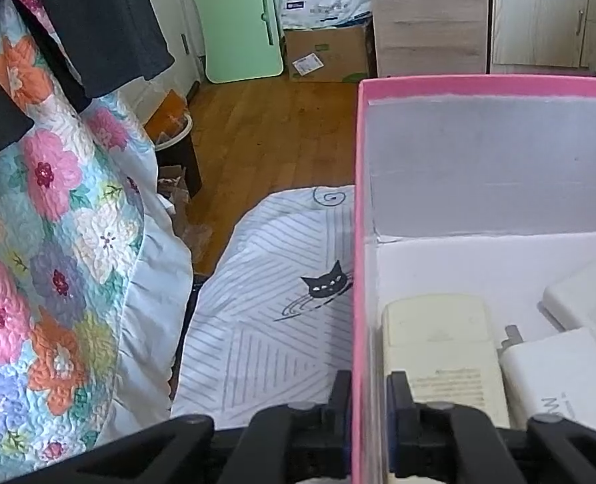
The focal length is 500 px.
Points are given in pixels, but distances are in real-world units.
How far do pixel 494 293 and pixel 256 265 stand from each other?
0.472 feet

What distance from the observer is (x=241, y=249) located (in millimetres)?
323

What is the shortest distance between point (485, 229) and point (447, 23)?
1734 mm

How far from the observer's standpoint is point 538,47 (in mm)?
1705

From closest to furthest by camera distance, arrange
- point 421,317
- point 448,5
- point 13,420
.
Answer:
point 421,317, point 13,420, point 448,5

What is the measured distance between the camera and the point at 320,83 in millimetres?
2145

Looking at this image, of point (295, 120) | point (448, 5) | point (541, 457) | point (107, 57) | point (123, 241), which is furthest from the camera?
point (295, 120)

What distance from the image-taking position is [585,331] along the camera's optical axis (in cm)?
20.4

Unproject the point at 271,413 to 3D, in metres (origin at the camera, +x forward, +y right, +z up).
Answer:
(0.093, -0.006, -0.033)

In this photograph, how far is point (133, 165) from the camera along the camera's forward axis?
1.088 metres

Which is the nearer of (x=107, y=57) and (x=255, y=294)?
(x=255, y=294)

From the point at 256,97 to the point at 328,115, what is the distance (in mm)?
410

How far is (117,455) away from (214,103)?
7.401ft

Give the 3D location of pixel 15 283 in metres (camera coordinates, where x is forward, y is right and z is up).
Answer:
(0.676, -0.437, -0.056)

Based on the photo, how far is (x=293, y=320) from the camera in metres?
0.272

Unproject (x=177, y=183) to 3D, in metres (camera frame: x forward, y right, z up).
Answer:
(1.499, -0.374, 0.180)

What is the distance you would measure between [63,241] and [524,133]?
34.00 inches

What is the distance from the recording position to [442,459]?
86mm

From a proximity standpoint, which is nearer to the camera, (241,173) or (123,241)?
(123,241)

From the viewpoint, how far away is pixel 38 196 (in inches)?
32.68

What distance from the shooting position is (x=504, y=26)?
1.684 meters

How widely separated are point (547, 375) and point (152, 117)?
4.679 ft

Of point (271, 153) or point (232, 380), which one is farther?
point (271, 153)
